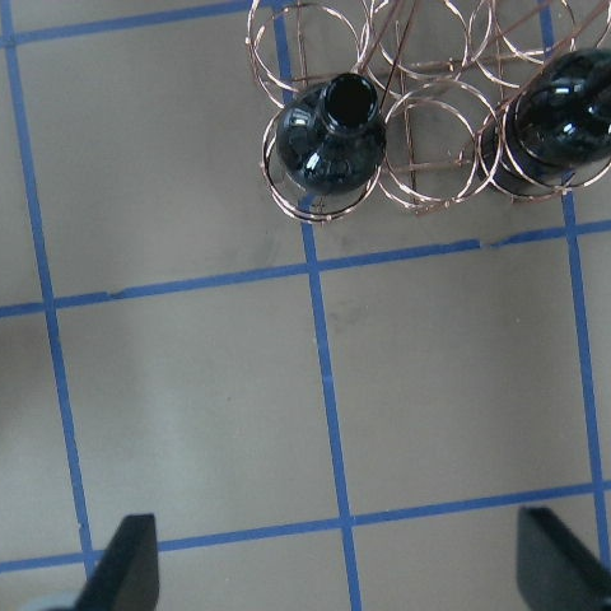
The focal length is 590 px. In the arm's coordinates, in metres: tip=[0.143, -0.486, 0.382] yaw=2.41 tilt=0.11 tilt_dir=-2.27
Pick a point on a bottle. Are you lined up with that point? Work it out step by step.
Bottle: at (321, 147)
Spot straight below the gripper: (305, 368)
Error right in the image: about 0.009 m
Error up in the image: about 0.152 m
Image right, in the arm's axes = (cos(yaw), sin(yaw)) = (cos(2.41), sin(2.41)) = (-0.744, 0.668)
Image up, in the arm's axes = (-sin(yaw), cos(yaw)) = (-0.668, -0.744)
Move = error right * image right + error up * image up = 0.009 * (-0.744, 0.668) + 0.152 * (-0.668, -0.744) = (-0.108, -0.107) m
Goal = tip + move = (0.143, -0.486) + (-0.108, -0.107) = (0.035, -0.593) m
Distance to move = sqrt((-0.108)^2 + (-0.107)^2) = 0.152 m
Lined up (within 0.02 m)? 0.152 >= 0.02, so no
